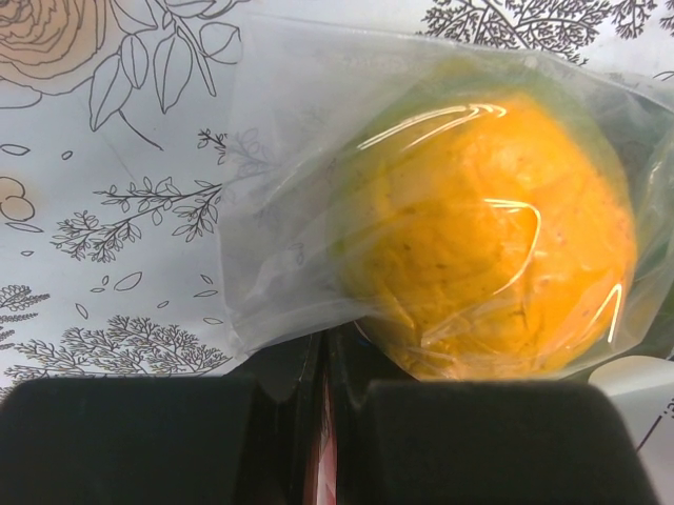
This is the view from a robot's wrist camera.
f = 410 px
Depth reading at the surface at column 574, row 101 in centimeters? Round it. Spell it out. eleven centimetres
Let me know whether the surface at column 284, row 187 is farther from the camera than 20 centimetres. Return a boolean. false
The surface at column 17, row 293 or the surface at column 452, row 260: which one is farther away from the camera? the surface at column 17, row 293
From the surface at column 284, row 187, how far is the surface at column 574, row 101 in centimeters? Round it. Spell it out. eight centimetres
